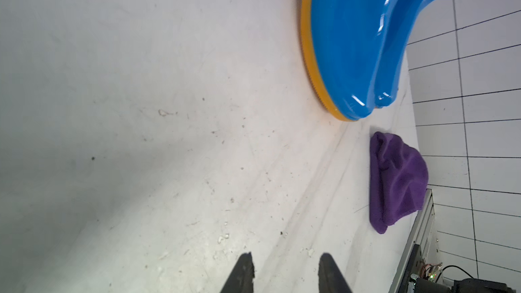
If the hand keeps moving straight where it points, how far until the fingertips are level with the purple cloth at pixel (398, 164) in inches? Round it.
=> 8
Where does the purple cloth sit, left or right, with respect to the gripper?
=> right
